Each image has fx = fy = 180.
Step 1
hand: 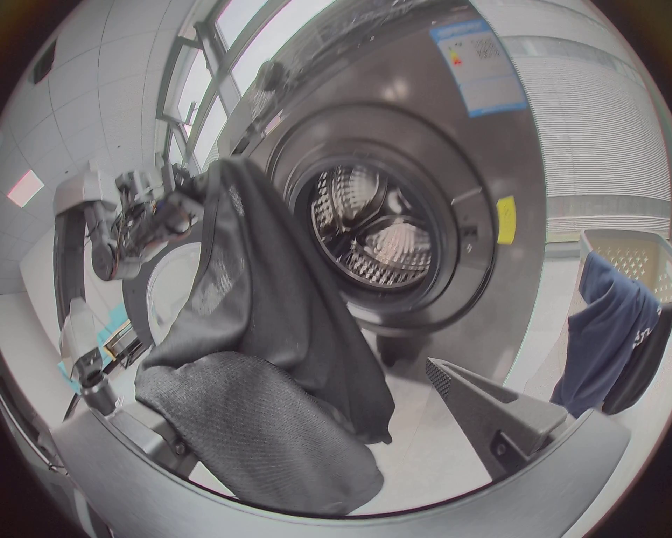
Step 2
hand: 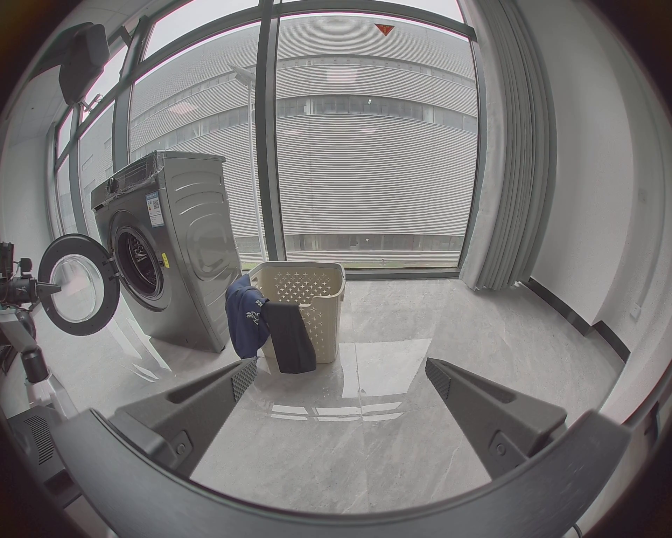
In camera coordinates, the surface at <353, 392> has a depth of 22.8 inches.
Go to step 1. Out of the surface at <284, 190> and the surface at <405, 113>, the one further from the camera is the surface at <284, 190>.
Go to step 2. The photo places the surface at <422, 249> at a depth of 52.6 inches.
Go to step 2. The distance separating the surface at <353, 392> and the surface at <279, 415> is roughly 10.8 inches.
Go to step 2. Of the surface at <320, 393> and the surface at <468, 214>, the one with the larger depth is the surface at <468, 214>.
